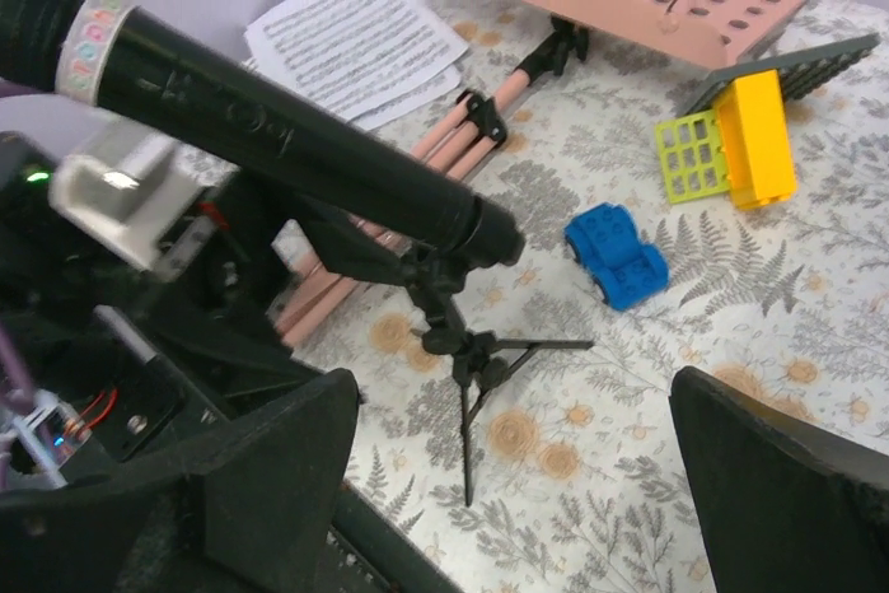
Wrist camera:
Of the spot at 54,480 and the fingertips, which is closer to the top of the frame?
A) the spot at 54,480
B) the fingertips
B
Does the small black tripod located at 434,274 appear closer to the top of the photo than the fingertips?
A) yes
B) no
A
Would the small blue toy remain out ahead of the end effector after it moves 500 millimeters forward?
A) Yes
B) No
B
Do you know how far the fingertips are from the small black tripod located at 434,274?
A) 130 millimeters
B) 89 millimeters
A
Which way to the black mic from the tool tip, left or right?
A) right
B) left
B
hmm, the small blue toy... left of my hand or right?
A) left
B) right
B
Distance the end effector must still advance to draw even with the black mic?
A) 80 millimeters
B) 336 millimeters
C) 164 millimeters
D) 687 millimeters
A
